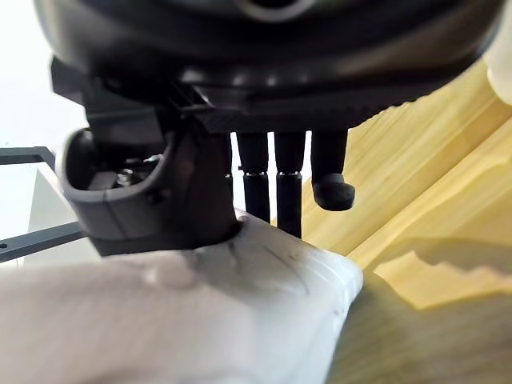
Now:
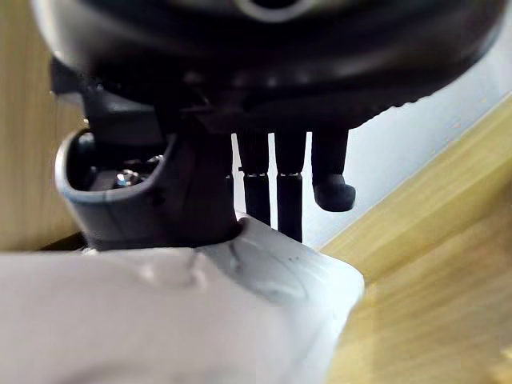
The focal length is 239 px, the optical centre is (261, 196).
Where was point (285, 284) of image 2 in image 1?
moved
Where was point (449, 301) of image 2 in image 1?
out of view
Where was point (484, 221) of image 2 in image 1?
out of view
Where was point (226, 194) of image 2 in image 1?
on the gripper
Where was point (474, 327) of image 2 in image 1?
out of view
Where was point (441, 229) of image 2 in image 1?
out of view
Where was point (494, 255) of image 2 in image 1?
out of view
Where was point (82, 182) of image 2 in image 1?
on the gripper
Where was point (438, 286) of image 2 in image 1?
out of view
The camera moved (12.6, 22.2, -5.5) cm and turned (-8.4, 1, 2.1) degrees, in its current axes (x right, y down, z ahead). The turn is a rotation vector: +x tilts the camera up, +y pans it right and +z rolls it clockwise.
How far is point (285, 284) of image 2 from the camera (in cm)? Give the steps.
Match in image 1: it moved, so can't triangulate
Depth by eye ≈ 6.2 cm
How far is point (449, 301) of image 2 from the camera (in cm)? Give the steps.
Match in image 1: out of view, so can't triangulate
Depth by eye ≈ 18.6 cm
